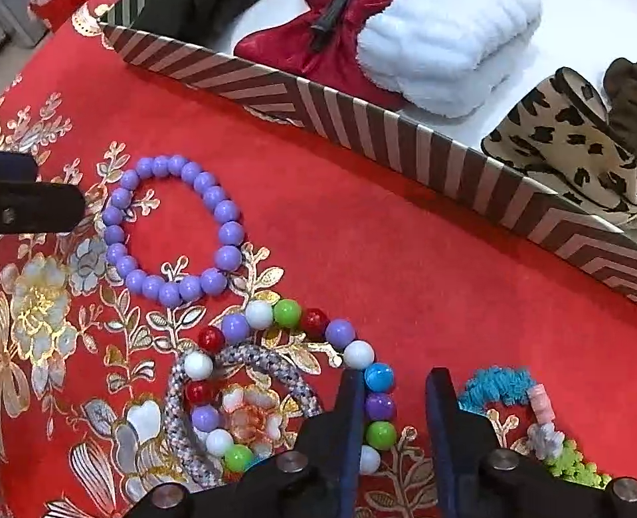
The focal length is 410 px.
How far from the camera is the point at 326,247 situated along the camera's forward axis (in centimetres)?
14.5

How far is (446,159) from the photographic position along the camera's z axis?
0.116m

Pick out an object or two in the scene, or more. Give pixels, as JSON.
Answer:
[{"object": "braided grey ring", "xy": [176, 418]}]

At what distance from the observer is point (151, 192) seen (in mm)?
170

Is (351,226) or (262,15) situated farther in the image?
(262,15)

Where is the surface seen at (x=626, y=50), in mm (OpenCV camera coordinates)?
(155, -115, 149)

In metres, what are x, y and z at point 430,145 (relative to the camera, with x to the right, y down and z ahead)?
(0.032, -0.034, 0.114)

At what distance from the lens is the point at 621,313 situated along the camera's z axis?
0.380ft

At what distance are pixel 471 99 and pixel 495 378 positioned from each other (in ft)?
0.311

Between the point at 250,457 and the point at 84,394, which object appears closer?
the point at 250,457

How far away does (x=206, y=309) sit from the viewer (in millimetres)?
146

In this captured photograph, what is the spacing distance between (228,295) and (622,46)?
22.7 cm

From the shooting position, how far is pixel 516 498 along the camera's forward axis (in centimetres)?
5.4

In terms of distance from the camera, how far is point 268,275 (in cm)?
14.5

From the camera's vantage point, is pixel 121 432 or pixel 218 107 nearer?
pixel 121 432

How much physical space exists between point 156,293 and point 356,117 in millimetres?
95

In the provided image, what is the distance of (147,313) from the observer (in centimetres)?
15.1

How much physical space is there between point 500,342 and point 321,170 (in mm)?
91
